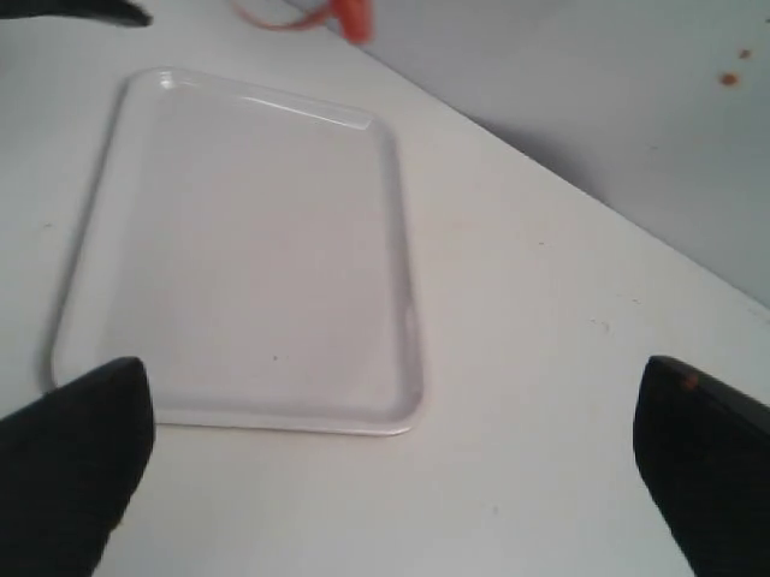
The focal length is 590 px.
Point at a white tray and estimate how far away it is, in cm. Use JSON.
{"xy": [244, 263], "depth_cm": 36.3}
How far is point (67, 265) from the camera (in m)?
0.327
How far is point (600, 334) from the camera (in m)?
0.429
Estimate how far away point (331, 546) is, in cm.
28.6
